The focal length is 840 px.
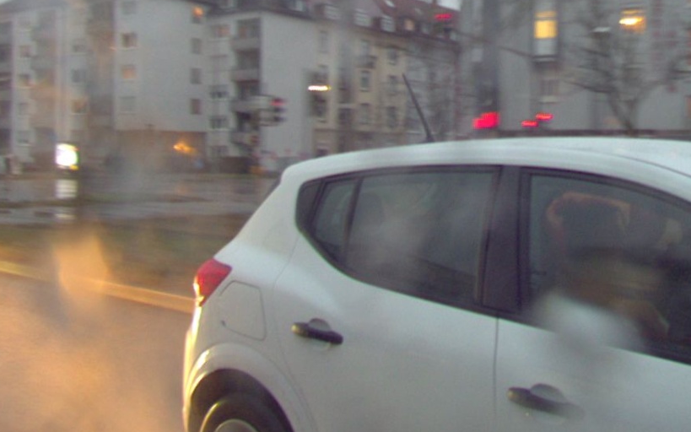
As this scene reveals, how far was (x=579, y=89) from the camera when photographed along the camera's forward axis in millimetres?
45834

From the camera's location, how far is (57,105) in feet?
260

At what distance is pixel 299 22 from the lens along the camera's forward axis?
76.2 m

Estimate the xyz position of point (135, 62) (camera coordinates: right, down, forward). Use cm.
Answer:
(-1734, -1272, 7222)

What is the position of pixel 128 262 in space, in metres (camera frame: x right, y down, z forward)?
(-2.54, 0.51, 10.47)

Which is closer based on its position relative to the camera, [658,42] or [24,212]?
[24,212]

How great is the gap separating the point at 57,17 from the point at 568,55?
169 ft

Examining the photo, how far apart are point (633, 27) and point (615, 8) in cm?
144

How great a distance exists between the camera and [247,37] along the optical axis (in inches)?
2969

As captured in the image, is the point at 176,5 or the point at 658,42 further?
the point at 176,5

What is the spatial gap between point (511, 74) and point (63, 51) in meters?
46.9

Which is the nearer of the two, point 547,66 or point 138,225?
point 138,225

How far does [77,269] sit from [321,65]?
70153mm

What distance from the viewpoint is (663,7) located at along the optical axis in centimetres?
4344

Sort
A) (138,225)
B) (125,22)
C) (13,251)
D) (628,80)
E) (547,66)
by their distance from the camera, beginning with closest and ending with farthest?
(13,251) → (138,225) → (628,80) → (547,66) → (125,22)

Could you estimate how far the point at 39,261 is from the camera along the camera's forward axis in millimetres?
10994

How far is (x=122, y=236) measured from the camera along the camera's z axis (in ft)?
49.1

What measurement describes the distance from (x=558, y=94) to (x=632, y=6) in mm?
6319

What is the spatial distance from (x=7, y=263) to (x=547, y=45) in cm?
3971

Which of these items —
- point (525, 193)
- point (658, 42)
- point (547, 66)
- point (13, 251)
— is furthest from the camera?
point (547, 66)

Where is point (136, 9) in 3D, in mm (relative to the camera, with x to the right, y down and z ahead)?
(-17349, -16989, 71941)

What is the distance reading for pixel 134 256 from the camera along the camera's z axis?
38.8 feet

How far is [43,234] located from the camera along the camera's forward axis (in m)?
16.1
